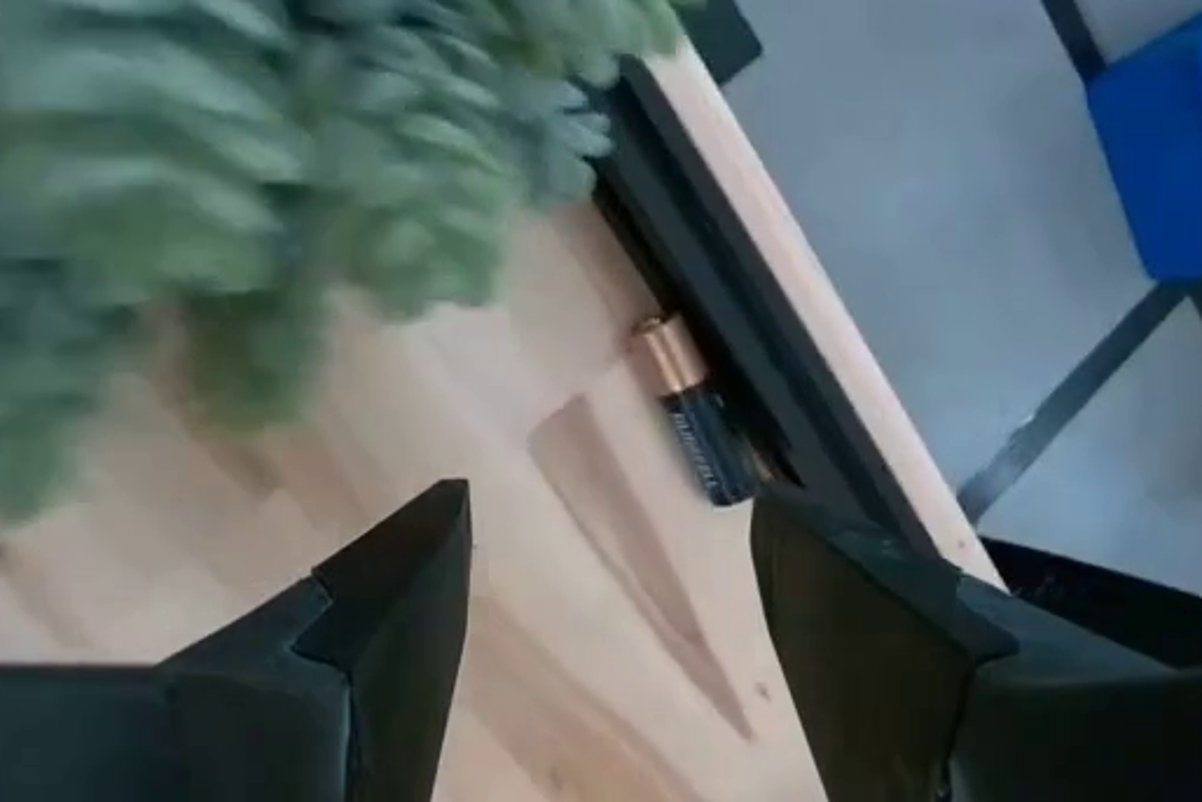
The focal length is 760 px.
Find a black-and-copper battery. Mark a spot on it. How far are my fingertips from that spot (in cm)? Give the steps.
Where the fingertips would meet: pixel (610, 513), depth ≈ 10.9 cm
Black-and-copper battery: pixel (662, 349), depth ≈ 19.4 cm
Ahead = object depth − fingertip depth = 19.4 − 10.9 = 8.5 cm
Right of the fingertips ≈ 2.2 cm
Down from the fingertips ≈ -2.7 cm
Straight-line distance = √(ahead² + right² + down²) = √(8.5² + 2.2² + (-2.7)²) = 9.2 cm
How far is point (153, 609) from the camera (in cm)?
16.1
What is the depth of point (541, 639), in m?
0.190
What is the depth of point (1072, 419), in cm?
141.9
